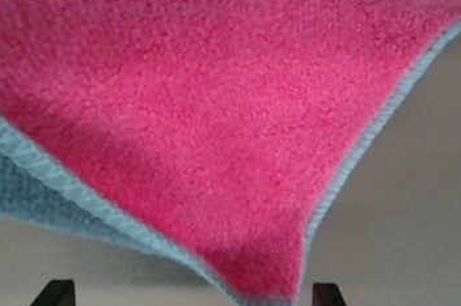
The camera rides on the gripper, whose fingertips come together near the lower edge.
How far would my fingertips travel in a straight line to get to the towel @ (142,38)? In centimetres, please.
About 9.2cm.
